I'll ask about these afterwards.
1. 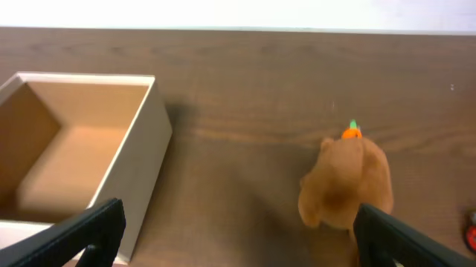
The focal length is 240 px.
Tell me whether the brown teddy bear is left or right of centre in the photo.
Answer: right
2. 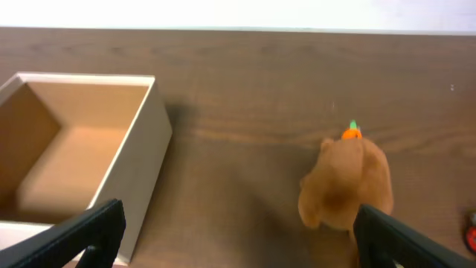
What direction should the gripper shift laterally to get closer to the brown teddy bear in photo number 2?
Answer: right
